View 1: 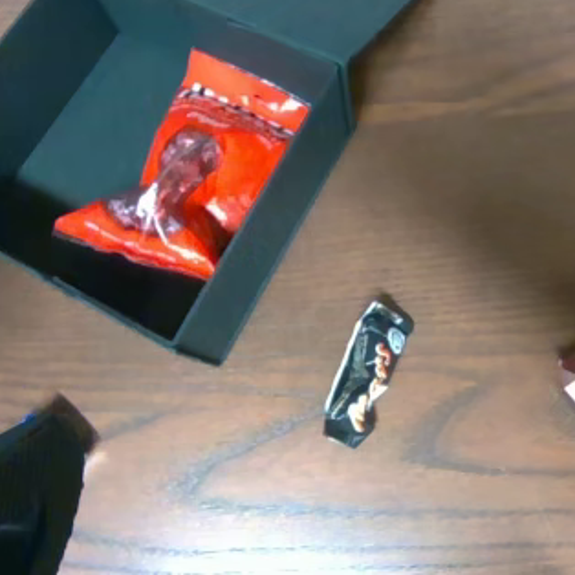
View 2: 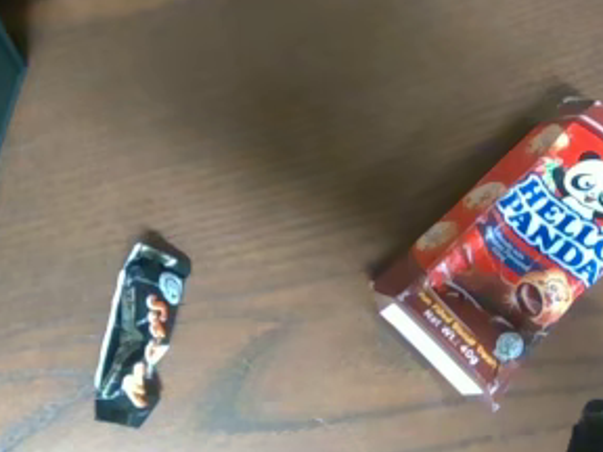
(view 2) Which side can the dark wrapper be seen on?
left

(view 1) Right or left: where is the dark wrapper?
right

